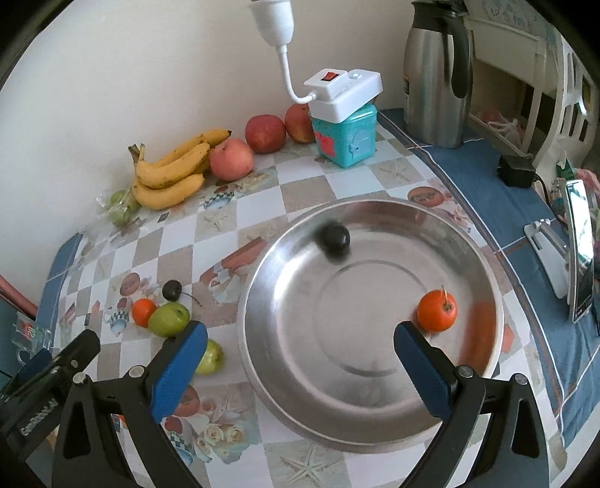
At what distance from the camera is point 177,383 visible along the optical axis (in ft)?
0.229

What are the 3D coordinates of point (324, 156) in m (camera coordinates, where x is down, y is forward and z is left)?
(-0.161, 0.340, -0.041)

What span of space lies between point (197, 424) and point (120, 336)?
175mm

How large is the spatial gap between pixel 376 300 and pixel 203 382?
0.189 meters

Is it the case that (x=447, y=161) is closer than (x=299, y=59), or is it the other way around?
(x=447, y=161)

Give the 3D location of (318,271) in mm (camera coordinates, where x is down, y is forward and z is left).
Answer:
(14, 234, -20)

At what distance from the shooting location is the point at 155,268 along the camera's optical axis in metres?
0.288

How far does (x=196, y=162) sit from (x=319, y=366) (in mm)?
348

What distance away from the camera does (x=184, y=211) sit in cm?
33.8

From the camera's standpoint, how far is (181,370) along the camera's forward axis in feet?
0.248

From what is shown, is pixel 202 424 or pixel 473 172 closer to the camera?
pixel 202 424

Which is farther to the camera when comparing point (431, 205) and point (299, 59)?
point (299, 59)

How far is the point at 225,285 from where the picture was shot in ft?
0.816

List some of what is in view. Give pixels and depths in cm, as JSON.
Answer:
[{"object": "dark plum-like fruit", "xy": [335, 240], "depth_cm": 22.7}, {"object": "stem", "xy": [445, 296], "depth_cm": 15.8}, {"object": "steel bowl", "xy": [375, 300], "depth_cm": 20.6}]

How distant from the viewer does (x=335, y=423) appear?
0.141 m

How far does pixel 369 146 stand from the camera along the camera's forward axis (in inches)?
11.92

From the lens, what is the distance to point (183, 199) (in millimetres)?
352

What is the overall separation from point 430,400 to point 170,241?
1.163 feet
